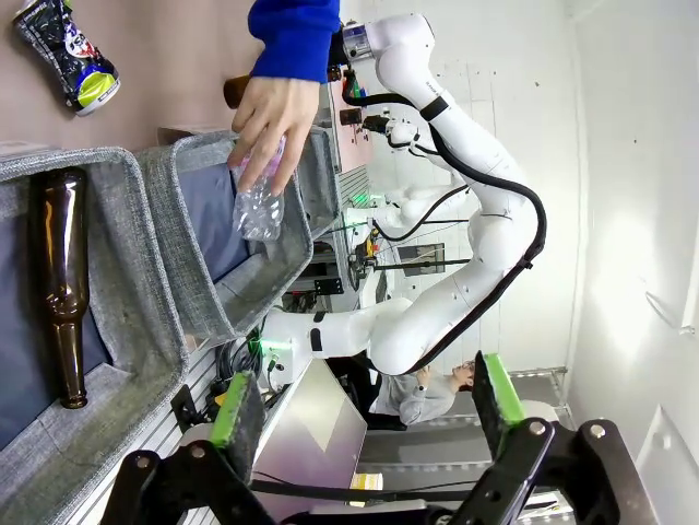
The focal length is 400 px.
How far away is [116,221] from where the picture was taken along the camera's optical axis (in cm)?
30.9

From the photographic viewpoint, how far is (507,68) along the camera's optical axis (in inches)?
113.27

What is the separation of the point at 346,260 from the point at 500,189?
1.37 metres

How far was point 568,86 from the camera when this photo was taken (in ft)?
9.17

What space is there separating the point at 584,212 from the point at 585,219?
6.2cm

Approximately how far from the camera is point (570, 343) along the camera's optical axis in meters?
3.60

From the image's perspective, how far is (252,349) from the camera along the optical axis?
3.011ft

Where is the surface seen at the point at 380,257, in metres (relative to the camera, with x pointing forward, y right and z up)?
(2.679, 0.207, 0.077)

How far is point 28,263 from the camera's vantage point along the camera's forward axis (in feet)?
0.82

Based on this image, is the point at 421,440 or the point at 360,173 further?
the point at 421,440

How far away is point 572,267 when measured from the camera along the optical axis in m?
3.33

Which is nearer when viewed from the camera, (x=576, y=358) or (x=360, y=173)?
(x=360, y=173)

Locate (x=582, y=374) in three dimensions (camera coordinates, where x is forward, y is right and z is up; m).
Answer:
(3.293, 2.264, -1.026)

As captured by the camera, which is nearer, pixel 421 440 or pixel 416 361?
pixel 416 361

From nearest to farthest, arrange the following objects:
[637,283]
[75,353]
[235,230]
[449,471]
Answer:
[75,353] < [235,230] < [637,283] < [449,471]

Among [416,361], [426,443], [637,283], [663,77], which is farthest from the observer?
[426,443]

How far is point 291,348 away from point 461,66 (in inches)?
117.64

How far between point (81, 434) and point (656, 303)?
282.4 cm

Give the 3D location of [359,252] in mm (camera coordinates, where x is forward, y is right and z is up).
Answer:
(2205, 55, 94)

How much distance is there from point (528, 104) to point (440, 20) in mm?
1041

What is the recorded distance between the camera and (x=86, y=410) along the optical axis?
290mm

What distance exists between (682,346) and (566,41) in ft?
8.52

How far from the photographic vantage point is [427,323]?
82.4cm
